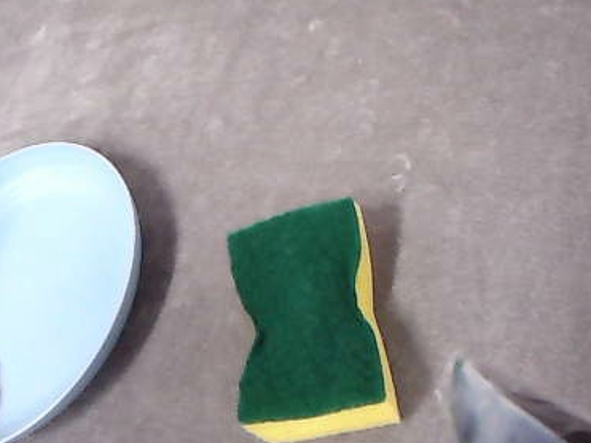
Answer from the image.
1. From where this photo was taken, how far away is the surface at x=504, y=161? (in mm) Reply in plain English.
355 millimetres or so.
2. Tell me if the surface at x=86, y=91 is farther away than the surface at x=66, y=416. Answer yes or no.
Yes
3. delta depth the surface at x=96, y=78 vs the surface at x=285, y=199? (in mm) Reply in plain English.
120 millimetres, approximately.
4. Tell me how far into the scene the surface at x=61, y=110 sits, measured from the camera. (in mm) Reply in plain English.
It's about 519 millimetres away.
5. What's the range from the camera to the surface at x=123, y=349? (in mm) Reply in plain English.
I'd estimate 398 millimetres.
6. If you measured straight from the surface at x=285, y=199 to the surface at x=123, y=349 with a ruler, what would you get? (in mm) Reply in plain English.
125 millimetres or so.
7. What is the direct line distance between the surface at x=86, y=91 and the surface at x=96, y=78? (in mm) Reply in plain English.
They're about 12 millimetres apart.
